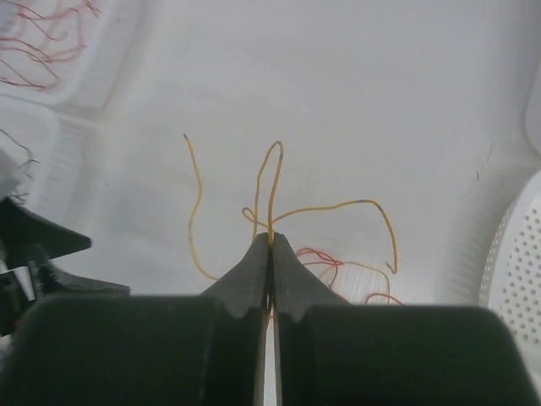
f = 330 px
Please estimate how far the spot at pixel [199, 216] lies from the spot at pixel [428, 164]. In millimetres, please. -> Around 329 millimetres.
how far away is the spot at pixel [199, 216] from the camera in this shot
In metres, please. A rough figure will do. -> 0.48 metres.
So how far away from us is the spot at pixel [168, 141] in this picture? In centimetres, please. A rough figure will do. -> The depth is 51 centimetres.
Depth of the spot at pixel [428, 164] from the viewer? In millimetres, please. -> It's roughly 448 millimetres from the lens.
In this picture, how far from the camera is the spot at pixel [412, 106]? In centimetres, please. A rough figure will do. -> That's 47 centimetres.
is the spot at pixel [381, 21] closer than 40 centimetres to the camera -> No
